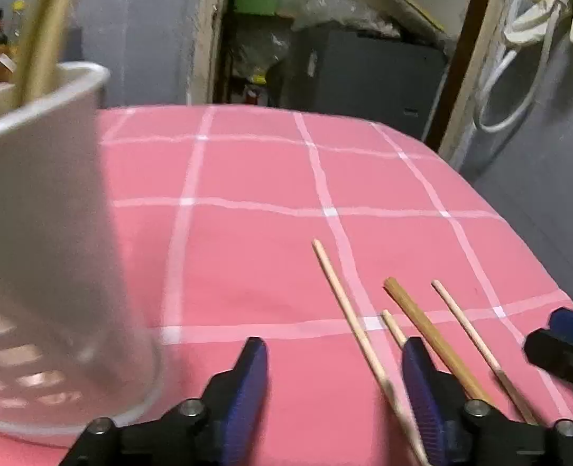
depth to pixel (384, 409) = 13 cm
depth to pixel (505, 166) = 77 cm
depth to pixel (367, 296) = 19 cm
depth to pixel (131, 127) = 32 cm
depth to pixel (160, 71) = 63 cm
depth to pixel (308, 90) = 112 cm
